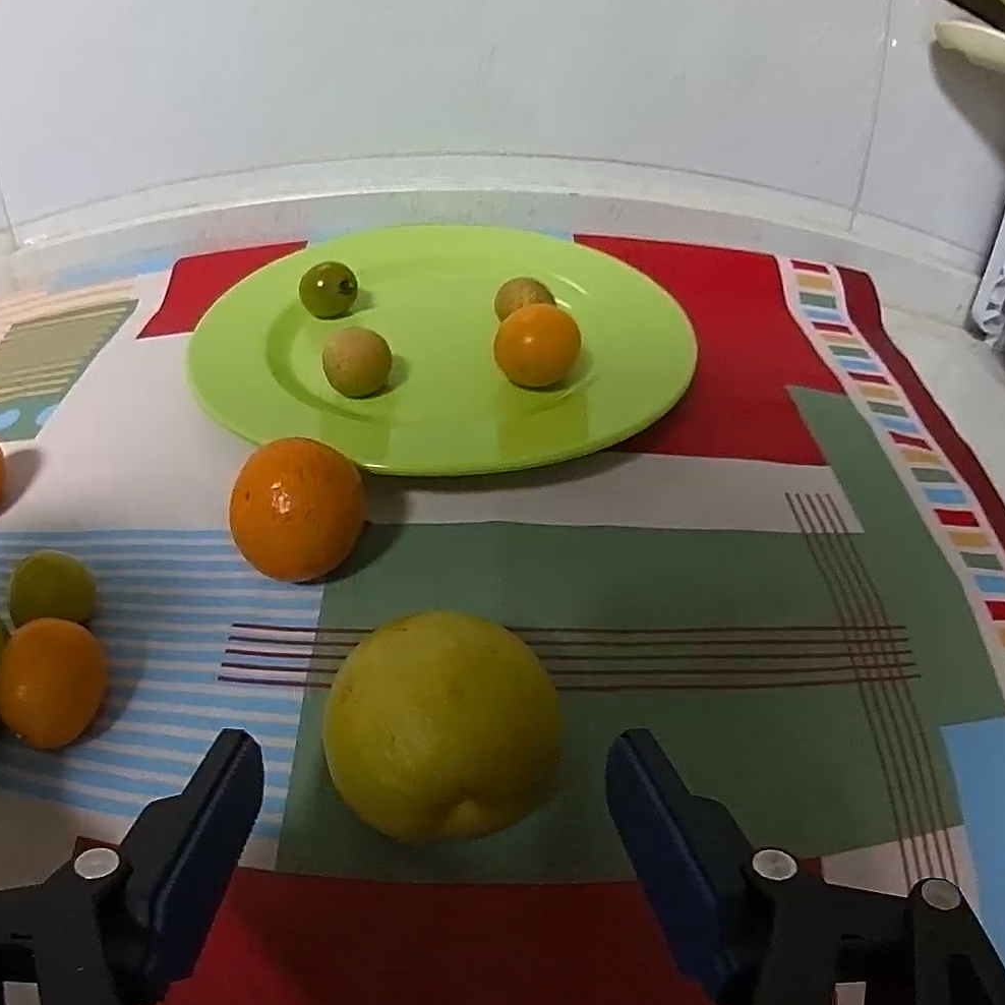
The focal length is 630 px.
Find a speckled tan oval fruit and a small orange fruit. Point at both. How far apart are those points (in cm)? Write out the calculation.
Speckled tan oval fruit: at (354, 356), depth ≈ 22.3 cm
Small orange fruit: at (298, 494), depth ≈ 16.1 cm
Offset across the image ≈ 6.0 cm
Depth offset = 22.3 - 16.1 = 6.2 cm
Straight-line distance = √(offset across the image² + depth offset²) = √(6.0² + 6.2²) = 8.6 cm
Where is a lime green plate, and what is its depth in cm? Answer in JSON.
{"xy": [445, 411], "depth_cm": 22.9}
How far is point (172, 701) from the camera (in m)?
0.158
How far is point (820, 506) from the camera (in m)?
0.199
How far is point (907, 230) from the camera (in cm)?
29.6
